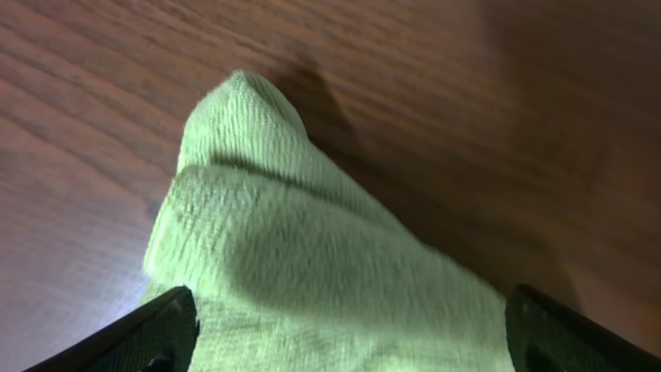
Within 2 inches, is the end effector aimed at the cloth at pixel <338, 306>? Yes.
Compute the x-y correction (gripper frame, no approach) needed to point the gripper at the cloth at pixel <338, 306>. It's 0.3 centimetres left and 2.2 centimetres down.
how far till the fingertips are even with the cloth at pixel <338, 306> Around 2.7 centimetres forward.
